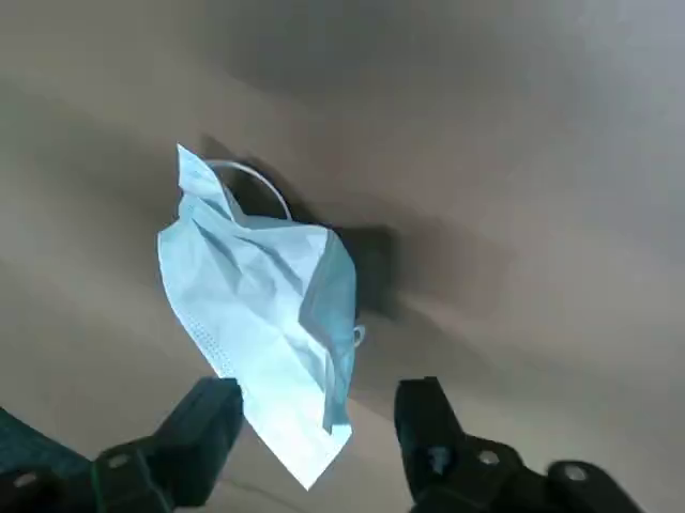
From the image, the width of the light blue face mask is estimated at 14 cm.
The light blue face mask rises 7 cm from the floor.
